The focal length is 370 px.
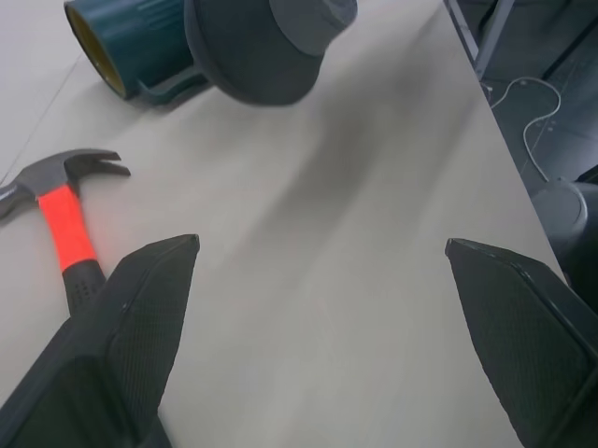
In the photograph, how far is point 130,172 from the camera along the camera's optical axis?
28.8 centimetres

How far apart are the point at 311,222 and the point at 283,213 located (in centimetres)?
2.1

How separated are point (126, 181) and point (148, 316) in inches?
9.73

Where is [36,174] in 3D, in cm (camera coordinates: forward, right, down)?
(23.9, -17.2, -3.4)

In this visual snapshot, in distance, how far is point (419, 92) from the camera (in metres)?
0.31

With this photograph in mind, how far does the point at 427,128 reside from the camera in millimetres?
287

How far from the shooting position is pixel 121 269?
0.07m

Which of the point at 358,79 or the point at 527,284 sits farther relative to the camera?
the point at 358,79

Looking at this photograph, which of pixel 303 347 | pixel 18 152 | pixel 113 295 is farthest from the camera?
pixel 18 152

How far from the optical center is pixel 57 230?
0.22 meters

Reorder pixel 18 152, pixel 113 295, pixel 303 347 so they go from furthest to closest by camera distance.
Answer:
1. pixel 18 152
2. pixel 303 347
3. pixel 113 295

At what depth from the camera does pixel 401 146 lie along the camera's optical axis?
27.9 centimetres

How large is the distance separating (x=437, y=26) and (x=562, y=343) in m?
0.40

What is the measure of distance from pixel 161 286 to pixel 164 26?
0.953 ft

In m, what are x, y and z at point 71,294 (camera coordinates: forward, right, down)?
(0.195, -0.122, 0.037)

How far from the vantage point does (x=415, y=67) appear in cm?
33.5

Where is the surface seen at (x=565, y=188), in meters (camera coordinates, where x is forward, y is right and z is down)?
(0.375, 0.275, -0.039)

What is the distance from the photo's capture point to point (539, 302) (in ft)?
0.22

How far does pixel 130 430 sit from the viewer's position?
63 millimetres

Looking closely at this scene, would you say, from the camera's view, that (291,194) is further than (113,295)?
Yes

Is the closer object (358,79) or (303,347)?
(303,347)

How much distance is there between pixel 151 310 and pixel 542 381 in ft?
0.24

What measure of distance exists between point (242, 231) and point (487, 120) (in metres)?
0.21
